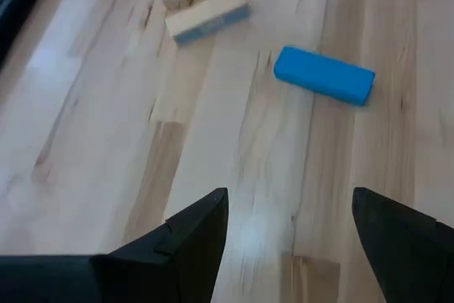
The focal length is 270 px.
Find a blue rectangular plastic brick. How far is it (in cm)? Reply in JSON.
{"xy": [335, 79], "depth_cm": 20.5}
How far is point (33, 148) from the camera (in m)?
0.240
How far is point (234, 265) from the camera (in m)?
0.185
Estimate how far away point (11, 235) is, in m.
0.215
